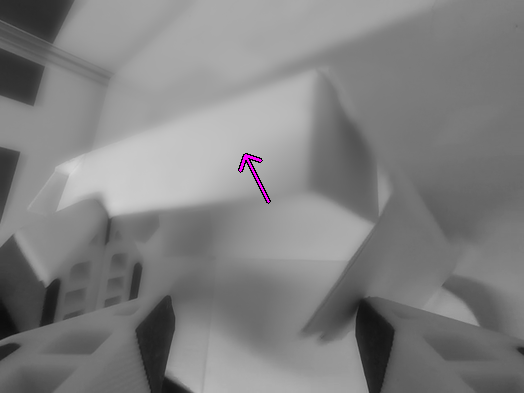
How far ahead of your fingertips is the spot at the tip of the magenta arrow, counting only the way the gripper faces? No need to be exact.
2 centimeters forward.

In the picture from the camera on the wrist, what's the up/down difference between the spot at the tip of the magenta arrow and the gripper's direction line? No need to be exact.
Offset is 4 centimeters up.

